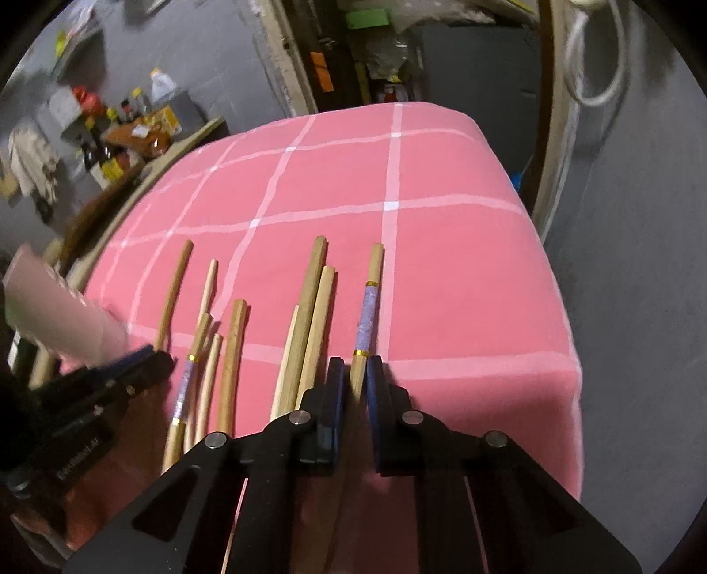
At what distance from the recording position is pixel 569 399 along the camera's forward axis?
8.8cm

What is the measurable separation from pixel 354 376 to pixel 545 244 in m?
1.006

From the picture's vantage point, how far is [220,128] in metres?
0.613

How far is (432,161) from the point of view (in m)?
0.187

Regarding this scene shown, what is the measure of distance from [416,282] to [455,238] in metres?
0.037

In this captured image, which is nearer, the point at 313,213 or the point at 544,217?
the point at 313,213

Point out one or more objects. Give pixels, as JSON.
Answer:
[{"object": "purple band", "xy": [369, 309]}]

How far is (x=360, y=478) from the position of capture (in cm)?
9.5

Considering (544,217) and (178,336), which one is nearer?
(178,336)

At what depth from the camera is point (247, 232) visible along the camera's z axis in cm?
19.8

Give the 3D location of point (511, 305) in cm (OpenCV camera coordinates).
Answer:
(8.1, 0.5, 12.1)

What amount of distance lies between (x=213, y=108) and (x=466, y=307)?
83.5cm

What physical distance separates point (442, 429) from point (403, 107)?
1.091 feet

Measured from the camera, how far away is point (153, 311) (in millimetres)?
179

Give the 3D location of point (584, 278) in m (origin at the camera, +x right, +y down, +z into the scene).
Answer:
(0.731, -0.050, 0.617)

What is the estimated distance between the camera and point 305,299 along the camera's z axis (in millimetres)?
146

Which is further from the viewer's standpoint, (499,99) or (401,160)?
(499,99)

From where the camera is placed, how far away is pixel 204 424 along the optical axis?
4.71 inches
